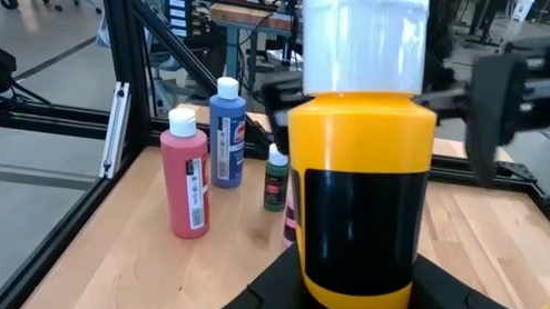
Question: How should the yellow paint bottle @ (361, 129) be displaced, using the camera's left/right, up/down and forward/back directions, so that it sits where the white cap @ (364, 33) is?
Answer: Right by 0.001 m, up by 0.018 m, back by 0.000 m.

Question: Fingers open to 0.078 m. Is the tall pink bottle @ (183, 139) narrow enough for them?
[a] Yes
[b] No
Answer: a

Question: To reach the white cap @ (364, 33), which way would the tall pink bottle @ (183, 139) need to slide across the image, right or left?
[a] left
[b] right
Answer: b

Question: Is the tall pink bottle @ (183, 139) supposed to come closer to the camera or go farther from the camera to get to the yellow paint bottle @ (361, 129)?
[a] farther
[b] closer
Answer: b

